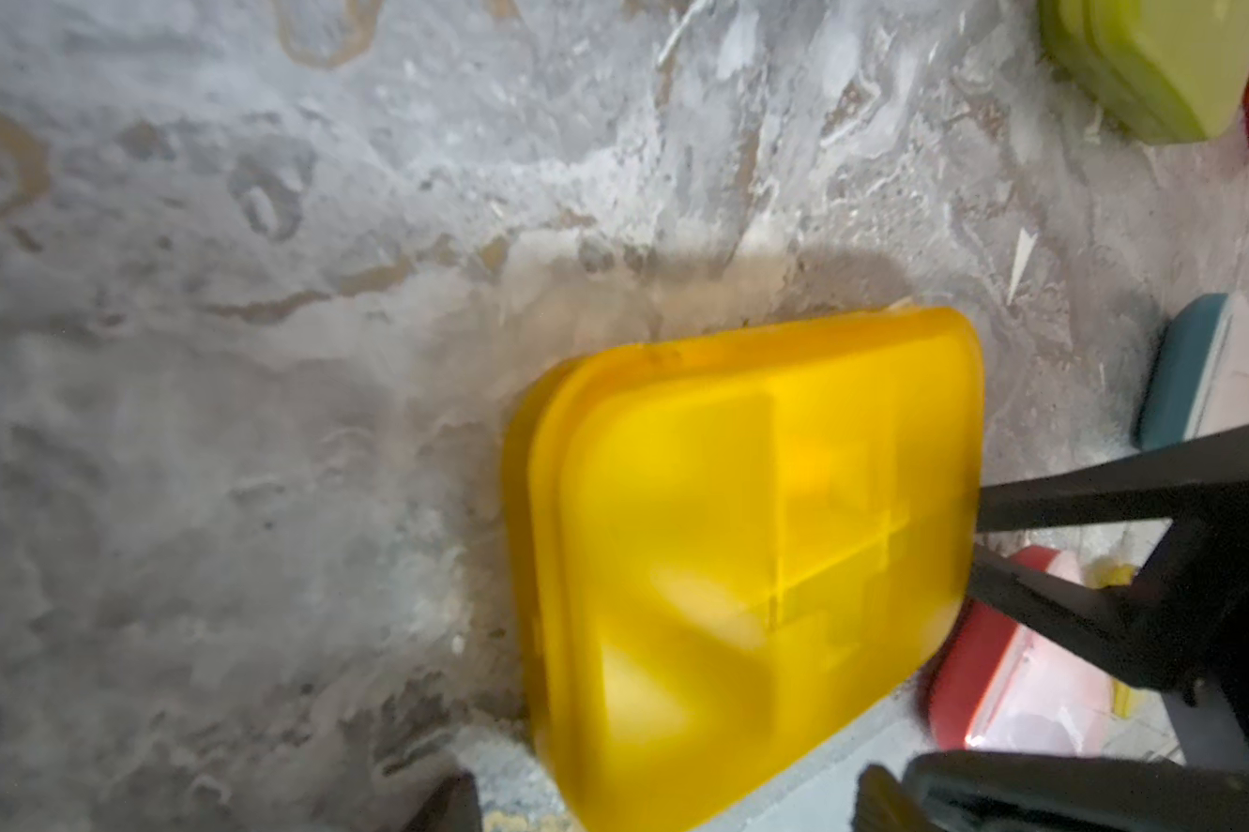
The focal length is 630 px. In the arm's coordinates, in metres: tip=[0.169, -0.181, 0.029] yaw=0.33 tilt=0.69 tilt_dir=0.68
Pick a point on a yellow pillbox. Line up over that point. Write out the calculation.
Yellow pillbox: pixel (743, 564)
Where the gripper would land: (664, 795)
Offset right in the picture ~ 0.012 m
Offset up in the picture ~ 0.033 m
Picture right, in the arm's axes = (cos(yaw), sin(yaw)) = (cos(0.33), sin(0.33)) = (0.946, 0.324)
Picture up, in the arm's axes = (-sin(yaw), cos(yaw)) = (-0.324, 0.946)
Move = offset right * picture right + offset up * picture up = 0.012 * (0.946, 0.324) + 0.033 * (-0.324, 0.946) = (0.001, 0.035) m
Target = tip + move = (0.169, -0.181) + (0.001, 0.035) = (0.170, -0.146) m
Length of the move = sqrt(0.001**2 + 0.035**2) = 0.035 m
Already lined up (within 0.02 m)? 0.035 >= 0.02, so no
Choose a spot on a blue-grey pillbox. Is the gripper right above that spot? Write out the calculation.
Blue-grey pillbox: pixel (1184, 371)
Where the gripper would land: (664, 795)
Offset right in the picture ~ 0.255 m
Offset up in the picture ~ 0.035 m
Picture right, in the arm's axes = (cos(yaw), sin(yaw)) = (cos(0.33), sin(0.33)) = (0.946, 0.324)
Picture up, in the arm's axes = (-sin(yaw), cos(yaw)) = (-0.324, 0.946)
Move = offset right * picture right + offset up * picture up = 0.255 * (0.946, 0.324) + 0.035 * (-0.324, 0.946) = (0.230, 0.116) m
Target = tip + move = (0.169, -0.181) + (0.230, 0.116) = (0.399, -0.065) m
Length of the move = sqrt(0.230**2 + 0.116**2) = 0.258 m
Lined up (within 0.02 m)? 0.258 >= 0.02, so no
